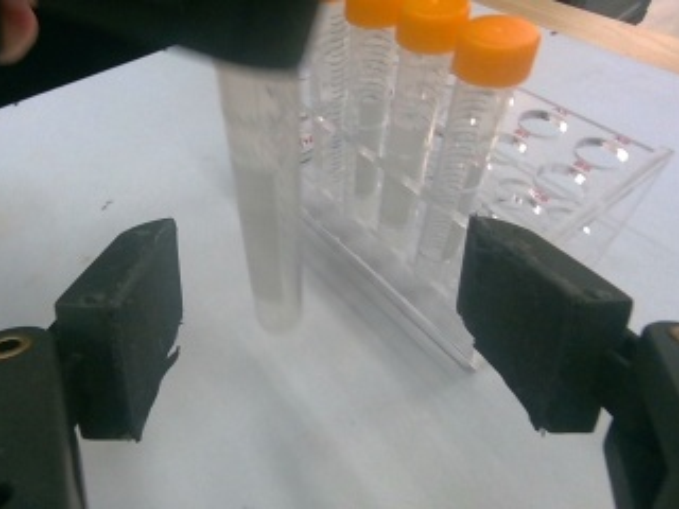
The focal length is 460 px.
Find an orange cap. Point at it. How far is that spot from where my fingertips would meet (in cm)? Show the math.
Where the fingertips would meet: at (324, 281), depth ~ 11.2 cm
Orange cap: at (495, 49), depth ~ 11.8 cm
Forward = object depth - fingertip depth = 11.8 - 11.2 = 0.6 cm
Right of the fingertips ~ 4.4 cm
Down from the fingertips ~ -5.9 cm
Total distance = sqrt(forward**2 + right**2 + down**2) = sqrt(0.6**2 + 4.4**2 + (-5.9)**2) = 7.4 cm
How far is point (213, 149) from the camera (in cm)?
29.4
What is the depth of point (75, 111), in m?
0.33
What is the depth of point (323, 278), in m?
0.22
